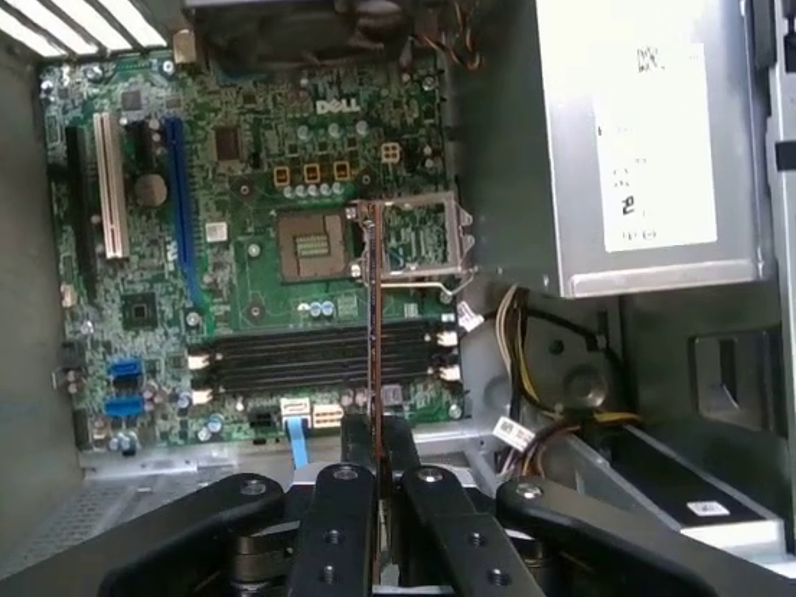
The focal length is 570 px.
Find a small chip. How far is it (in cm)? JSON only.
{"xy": [130, 100], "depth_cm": 34.7}
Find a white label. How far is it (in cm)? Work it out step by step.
Pixel: (649, 98)
Edges: (646, 46), (661, 247)
Size in pixels = √((661 − 646)² + (247 − 46)²) = 202 px
Physical size ≈ 7.5 cm
Distance = focal length × physical size / size in pixels = 570 × 7.5 / 202 = 21.2 cm
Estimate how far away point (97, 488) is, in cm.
35.2
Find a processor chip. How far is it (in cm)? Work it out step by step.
Pixel: (310, 237)
Edges: (309, 213), (315, 279)
Size in pixels = √((315 − 309)² + (279 − 213)²) = 66 px
Physical size ≈ 4.1 cm
Distance = focal length × physical size / size in pixels = 570 × 4.1 / 66 = 35.4 cm
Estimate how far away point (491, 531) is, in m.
0.089
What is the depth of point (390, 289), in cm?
35.4
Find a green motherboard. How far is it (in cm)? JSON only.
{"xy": [230, 240], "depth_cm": 35.2}
